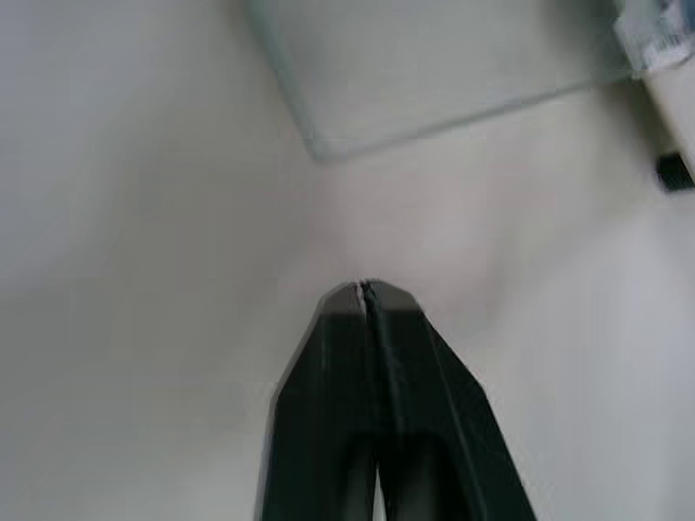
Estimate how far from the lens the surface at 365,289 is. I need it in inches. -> 3 in
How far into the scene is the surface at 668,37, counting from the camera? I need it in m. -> 0.15 m
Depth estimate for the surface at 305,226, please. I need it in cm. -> 11 cm
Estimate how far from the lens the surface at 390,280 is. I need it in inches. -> 5 in
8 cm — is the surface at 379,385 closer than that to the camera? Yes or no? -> yes
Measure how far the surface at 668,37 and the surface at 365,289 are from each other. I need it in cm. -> 15 cm
